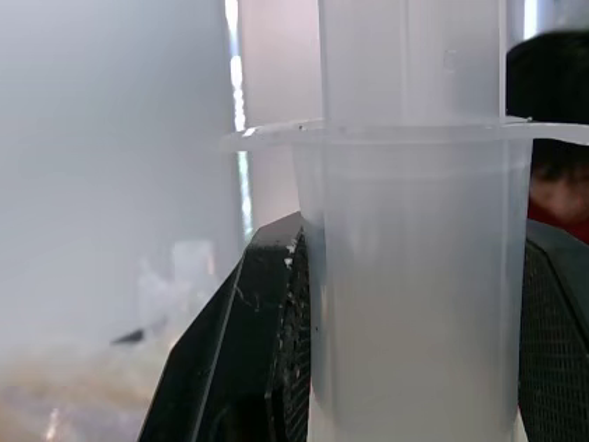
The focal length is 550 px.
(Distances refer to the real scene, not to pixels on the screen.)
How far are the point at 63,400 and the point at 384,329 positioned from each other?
0.408 metres

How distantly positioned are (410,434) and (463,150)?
47 millimetres

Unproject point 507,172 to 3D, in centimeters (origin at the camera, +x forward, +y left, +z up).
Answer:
(7.7, -3.1, 0.7)

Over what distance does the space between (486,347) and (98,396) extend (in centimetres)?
40.9

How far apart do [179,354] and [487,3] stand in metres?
0.064

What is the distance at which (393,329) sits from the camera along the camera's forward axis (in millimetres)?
83

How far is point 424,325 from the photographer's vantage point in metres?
0.081

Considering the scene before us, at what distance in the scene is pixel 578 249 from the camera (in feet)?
0.244

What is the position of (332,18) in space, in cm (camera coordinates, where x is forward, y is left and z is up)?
(8.3, -0.6, 3.1)

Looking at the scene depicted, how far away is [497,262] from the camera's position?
0.261 ft

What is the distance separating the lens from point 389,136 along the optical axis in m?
0.077

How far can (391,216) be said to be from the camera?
0.079 m

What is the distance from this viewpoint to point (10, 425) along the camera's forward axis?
16.04 inches

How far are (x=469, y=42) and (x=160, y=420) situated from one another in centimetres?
6.4

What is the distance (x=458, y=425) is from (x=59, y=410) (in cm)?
39.8

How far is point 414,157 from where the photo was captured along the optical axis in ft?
0.249

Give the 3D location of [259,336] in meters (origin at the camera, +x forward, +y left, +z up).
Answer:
(0.066, 0.004, -0.013)

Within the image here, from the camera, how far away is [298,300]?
8.1 centimetres
